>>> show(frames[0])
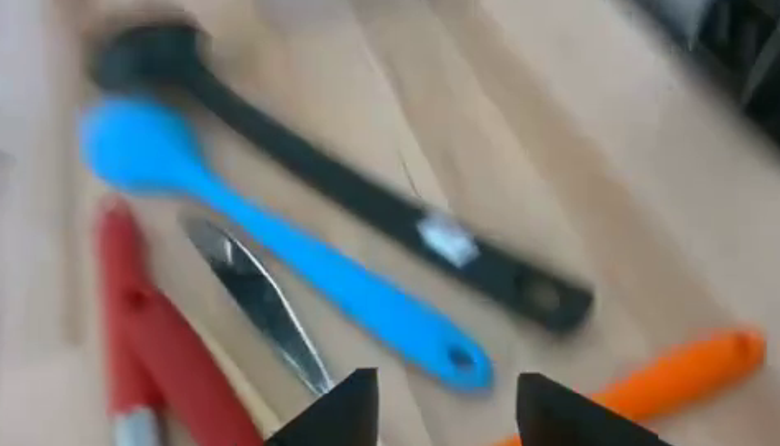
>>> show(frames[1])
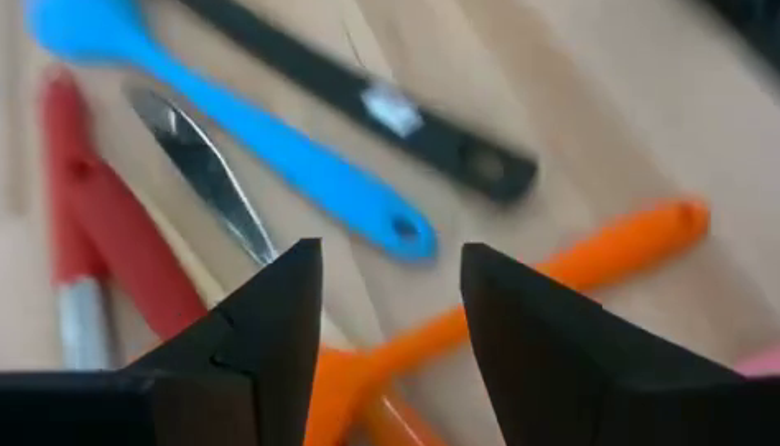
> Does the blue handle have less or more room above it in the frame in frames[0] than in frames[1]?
more
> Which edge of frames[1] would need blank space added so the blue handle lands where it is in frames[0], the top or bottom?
top
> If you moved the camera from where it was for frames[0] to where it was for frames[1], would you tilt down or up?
down
